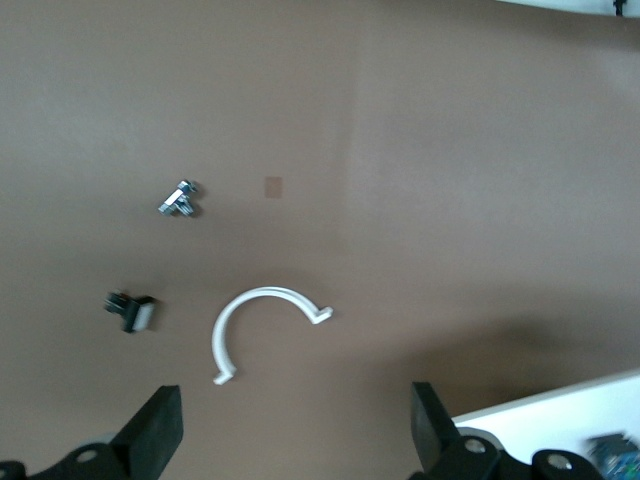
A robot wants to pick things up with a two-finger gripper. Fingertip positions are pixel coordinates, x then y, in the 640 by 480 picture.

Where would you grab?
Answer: [[125, 335], [147, 285]]

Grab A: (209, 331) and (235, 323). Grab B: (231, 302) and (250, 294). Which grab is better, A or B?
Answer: A

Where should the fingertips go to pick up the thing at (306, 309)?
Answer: [[235, 290], [246, 307]]

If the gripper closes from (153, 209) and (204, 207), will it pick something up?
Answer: Yes

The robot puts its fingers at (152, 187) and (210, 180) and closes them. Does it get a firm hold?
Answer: No

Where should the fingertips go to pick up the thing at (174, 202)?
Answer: [[149, 207], [207, 199]]

